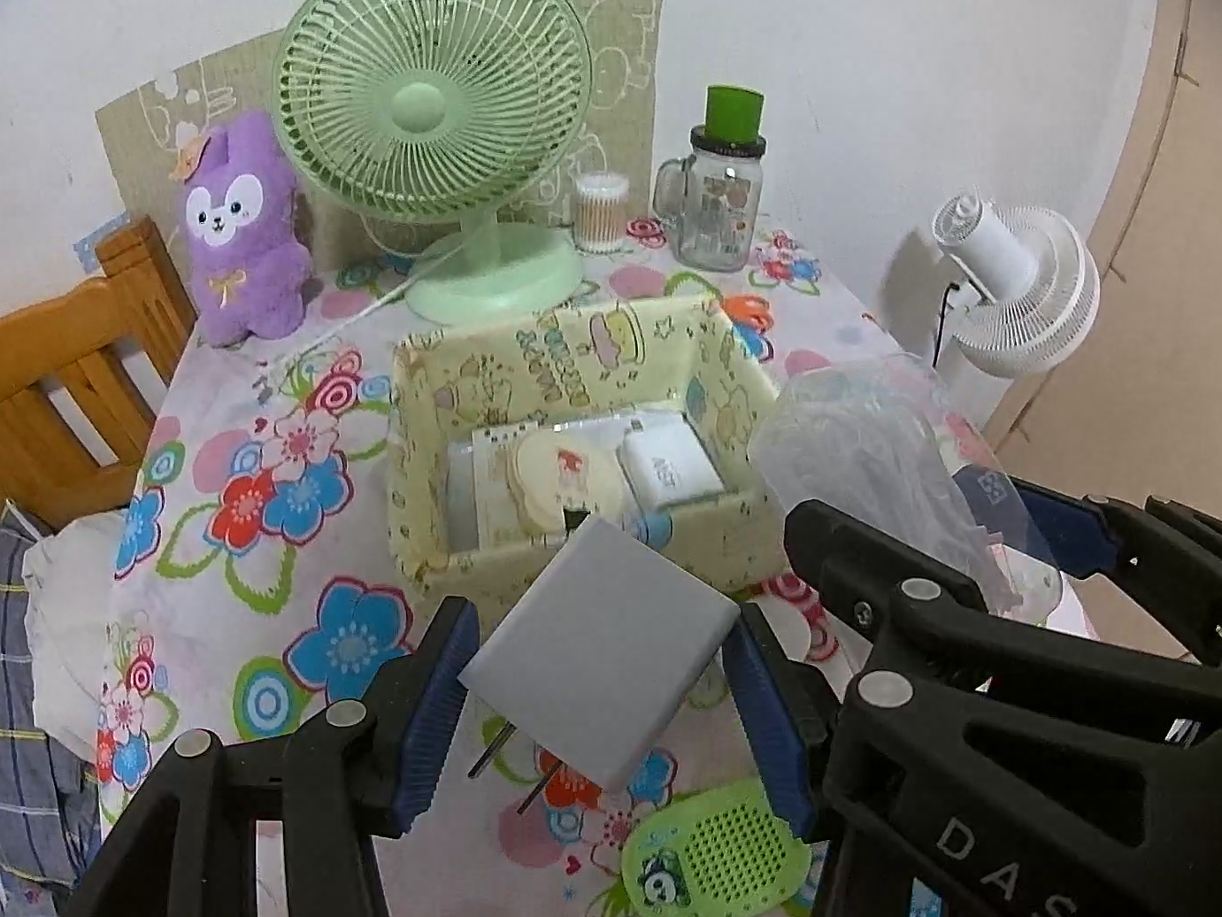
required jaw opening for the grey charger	3.7 centimetres
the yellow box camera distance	34.5 centimetres
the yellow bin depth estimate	32.7 centimetres
